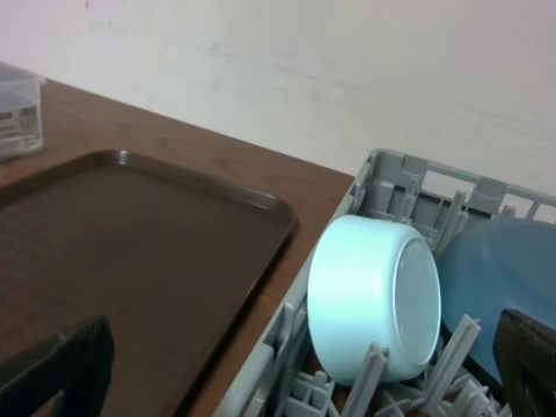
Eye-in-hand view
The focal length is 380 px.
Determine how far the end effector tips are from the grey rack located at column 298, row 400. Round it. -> around 0.20 meters
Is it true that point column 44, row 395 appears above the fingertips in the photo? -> no
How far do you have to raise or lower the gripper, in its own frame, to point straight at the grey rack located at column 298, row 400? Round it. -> down by 0.16 meters
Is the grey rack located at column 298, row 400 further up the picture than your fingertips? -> no
